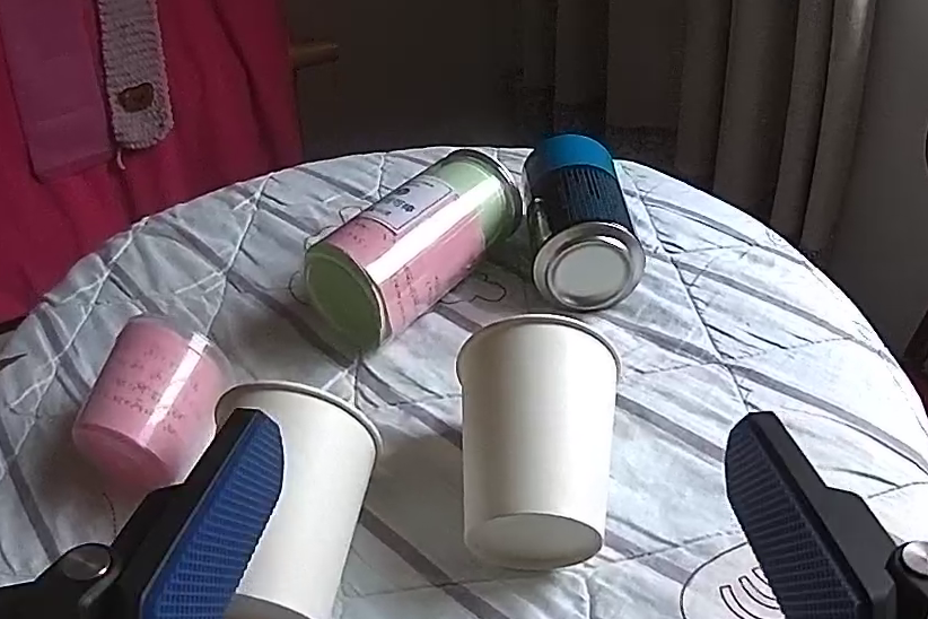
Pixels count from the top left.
Sliding the pink plastic cup located at column 147, row 417 over to the green-and-pink can located at column 416, row 244 would move it in the image in this vertical direction: up.
In the photo, the blue-capped can located at column 585, row 249 appears, relative to the pink plastic cup located at column 147, row 417, more to the right.
direction to move the green-and-pink can located at column 416, row 244 to reach the blue-capped can located at column 585, row 249, left or right: right
Vertical direction of the pink plastic cup located at column 147, row 417 from the blue-capped can located at column 585, row 249 in the frame: down
